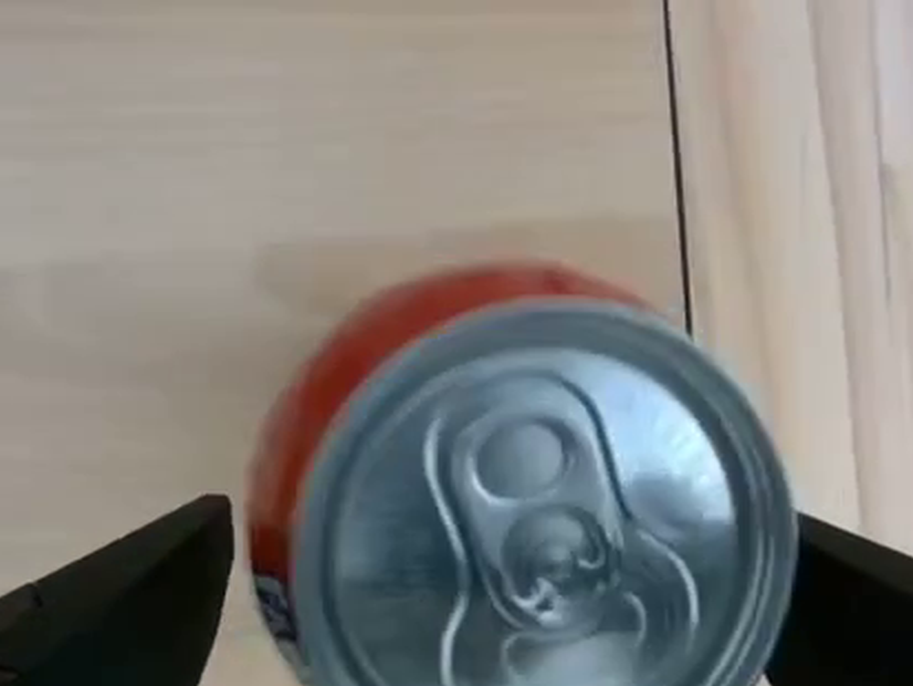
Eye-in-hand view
- Work out how far the gripper fingertips are from the red can located at (x=522, y=521). Give it in mm.
= 29
